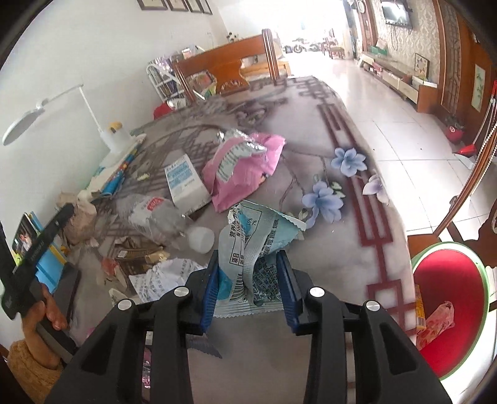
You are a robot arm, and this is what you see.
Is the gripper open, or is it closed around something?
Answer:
The gripper is closed around a light blue and silver packet.
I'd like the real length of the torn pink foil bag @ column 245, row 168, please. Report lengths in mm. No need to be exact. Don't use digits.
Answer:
One hundred twenty-eight millimetres
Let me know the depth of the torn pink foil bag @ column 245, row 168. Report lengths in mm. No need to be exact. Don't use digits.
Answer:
Two hundred thirty-five millimetres
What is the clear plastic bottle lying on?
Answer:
The clear plastic bottle is lying on the table with the grey patterned cover.
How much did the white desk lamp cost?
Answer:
The photo doesn't show what the lamp cost, so I can't tell.
